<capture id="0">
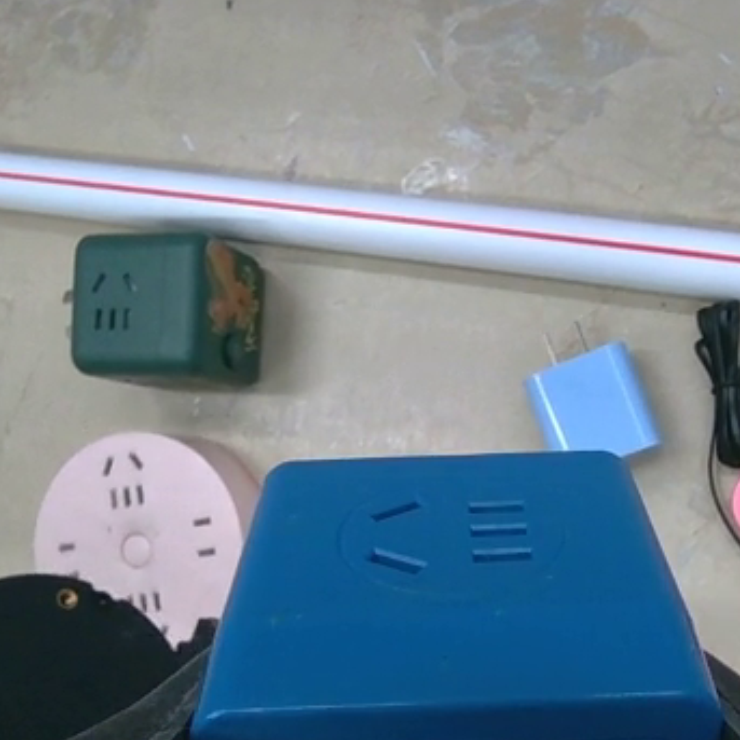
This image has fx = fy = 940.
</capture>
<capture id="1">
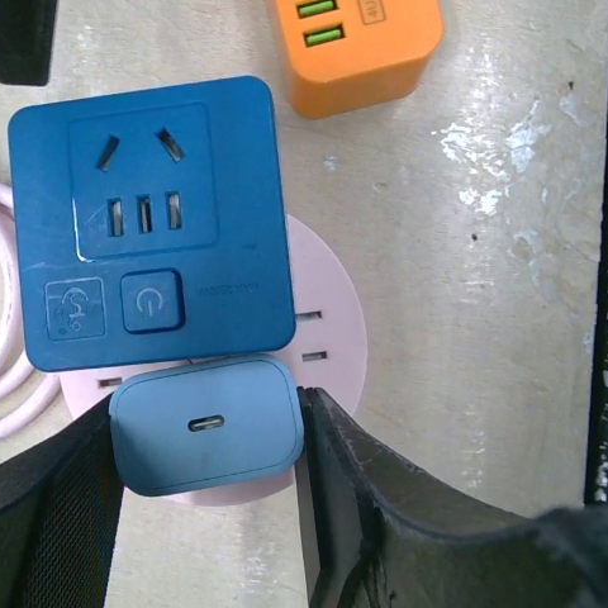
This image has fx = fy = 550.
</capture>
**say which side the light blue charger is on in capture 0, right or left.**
right

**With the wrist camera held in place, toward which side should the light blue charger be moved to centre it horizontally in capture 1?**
right

